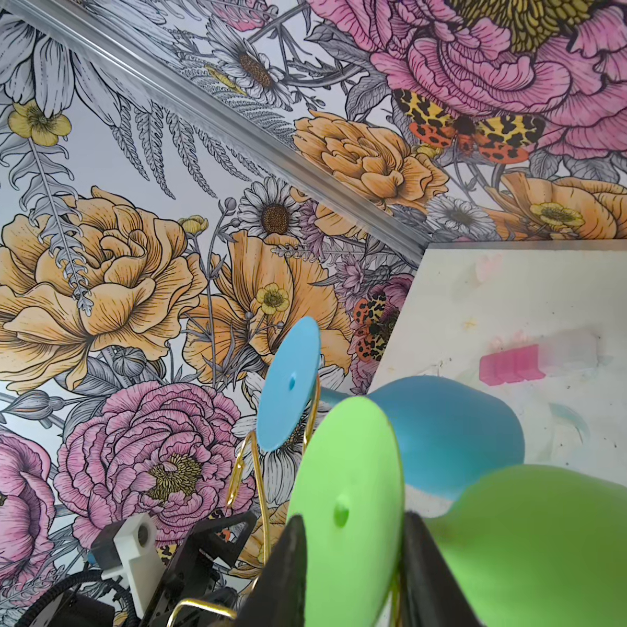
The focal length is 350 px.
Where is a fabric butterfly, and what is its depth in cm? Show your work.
Position in the image: (500, 138)
Edge pixels: (410, 118), (534, 143)
Size in the image = sqrt((534 - 410)^2 + (143 - 118)^2) = 126 px
Real size: about 13.8 cm
Distance from the camera = focal length * real size / size in the image = 350 * 13.8 / 126 = 38.3 cm
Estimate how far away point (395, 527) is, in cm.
8.3
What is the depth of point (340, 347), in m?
0.775
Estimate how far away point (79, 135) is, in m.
0.530
